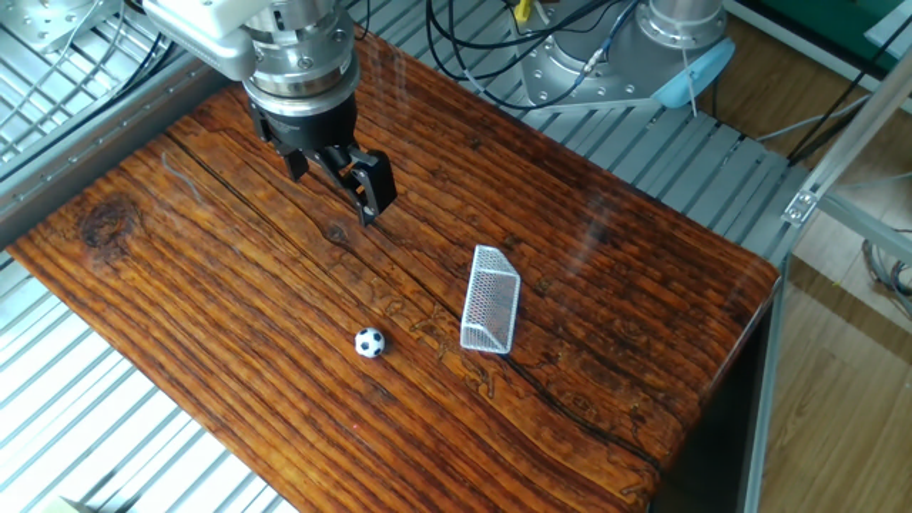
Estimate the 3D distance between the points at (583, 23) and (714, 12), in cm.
19.7
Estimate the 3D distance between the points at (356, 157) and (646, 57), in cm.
49.9
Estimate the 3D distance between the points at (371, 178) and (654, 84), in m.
0.513
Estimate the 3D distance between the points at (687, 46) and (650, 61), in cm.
5.6
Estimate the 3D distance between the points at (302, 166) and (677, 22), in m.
0.490
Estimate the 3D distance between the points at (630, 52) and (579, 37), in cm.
9.6
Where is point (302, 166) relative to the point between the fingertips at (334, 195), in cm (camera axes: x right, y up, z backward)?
-3.2, 3.0, -0.7
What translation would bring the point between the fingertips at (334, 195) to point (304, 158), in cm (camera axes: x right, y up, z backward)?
-3.0, 3.7, -0.2
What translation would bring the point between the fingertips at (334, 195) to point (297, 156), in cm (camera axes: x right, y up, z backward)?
-3.4, 3.8, 1.0
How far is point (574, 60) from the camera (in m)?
0.998
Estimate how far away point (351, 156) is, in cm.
55.1
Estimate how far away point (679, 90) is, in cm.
86.7
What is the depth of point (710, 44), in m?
0.832
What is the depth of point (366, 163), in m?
0.539
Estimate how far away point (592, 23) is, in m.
0.923
